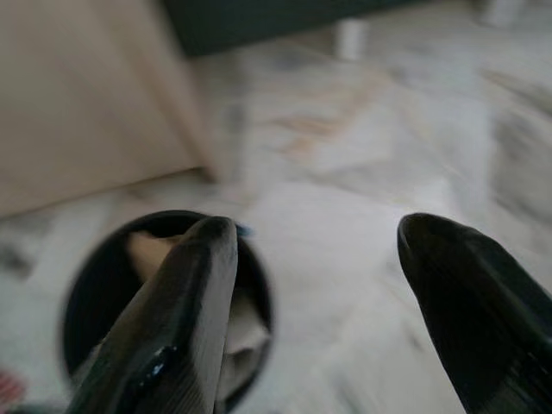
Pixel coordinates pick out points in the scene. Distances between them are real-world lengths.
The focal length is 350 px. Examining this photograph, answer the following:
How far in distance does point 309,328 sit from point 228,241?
63.7 centimetres

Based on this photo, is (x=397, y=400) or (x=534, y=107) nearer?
(x=397, y=400)

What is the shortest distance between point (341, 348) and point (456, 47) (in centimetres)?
74.7

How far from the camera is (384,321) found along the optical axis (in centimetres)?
66.3

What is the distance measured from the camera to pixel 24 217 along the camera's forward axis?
853 mm

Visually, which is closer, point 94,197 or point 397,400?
point 397,400

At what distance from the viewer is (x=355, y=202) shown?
2.552 ft

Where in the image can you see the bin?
[103,275]

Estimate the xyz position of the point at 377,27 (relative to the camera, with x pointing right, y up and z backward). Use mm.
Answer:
(257, 443, -874)

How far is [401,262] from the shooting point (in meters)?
0.10

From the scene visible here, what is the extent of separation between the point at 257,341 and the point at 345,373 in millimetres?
318

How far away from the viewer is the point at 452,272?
7.2cm

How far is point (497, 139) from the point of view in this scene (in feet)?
2.57

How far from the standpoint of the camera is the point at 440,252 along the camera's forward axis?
0.252 ft

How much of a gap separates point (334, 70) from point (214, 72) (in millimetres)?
303

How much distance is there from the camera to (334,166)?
0.80m

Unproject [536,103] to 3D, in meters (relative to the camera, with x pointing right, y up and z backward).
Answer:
(0.598, 0.225, -0.790)

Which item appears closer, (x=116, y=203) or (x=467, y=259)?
(x=467, y=259)
